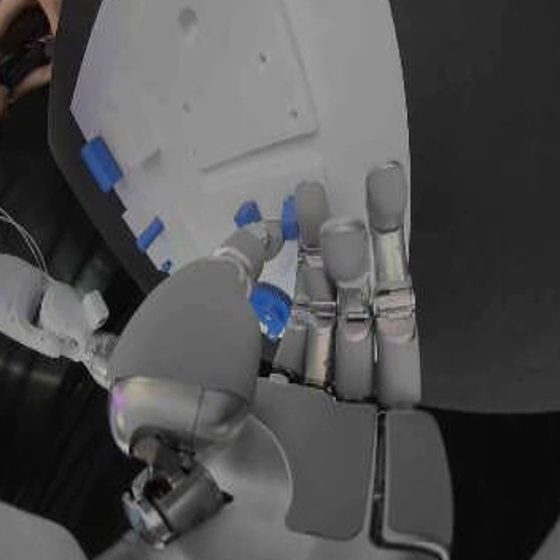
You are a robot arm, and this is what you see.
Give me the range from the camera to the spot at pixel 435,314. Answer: approx. 6.7 in
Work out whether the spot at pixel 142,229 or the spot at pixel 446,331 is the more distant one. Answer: the spot at pixel 142,229
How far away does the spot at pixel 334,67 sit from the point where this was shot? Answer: approx. 3.4 in
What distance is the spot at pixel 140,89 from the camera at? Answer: approx. 5.2 in
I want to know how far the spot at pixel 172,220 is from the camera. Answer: approx. 9.3 in
